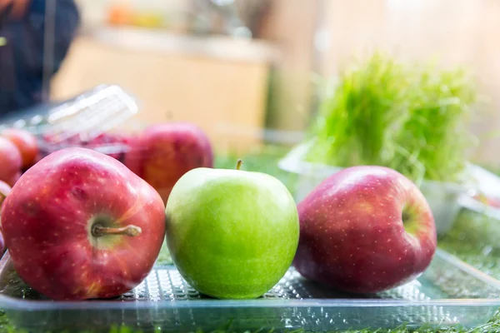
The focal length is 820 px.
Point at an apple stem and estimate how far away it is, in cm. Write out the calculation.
Position in the image: (115, 231)
Edges: (92, 231), (142, 231)
Apparent span = 142 - 92 = 50 px
True span ≈ 2.5 cm
Depth = focal length · true span / apparent span = 820 · 2.5 / 50 = 41.0 cm
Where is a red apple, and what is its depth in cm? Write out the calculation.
Position in the image: (364, 231)
Edges: (299, 243), (432, 218)
Apparent span = √((432 - 299)² + (243 - 218)²) = 135 px
True span ≈ 7.9 cm
Depth = focal length · true span / apparent span = 820 · 7.9 / 135 = 48.0 cm
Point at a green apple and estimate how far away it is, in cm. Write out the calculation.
Position in the image: (231, 231)
Edges: (176, 184), (282, 275)
Apparent span = √((282 - 176)² + (275 - 184)²) = 140 px
True span ≈ 7.5 cm
Depth = focal length · true span / apparent span = 820 · 7.5 / 140 = 43.9 cm
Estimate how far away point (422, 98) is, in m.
0.70
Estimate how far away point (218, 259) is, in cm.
43.3
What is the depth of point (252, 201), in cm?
43.9
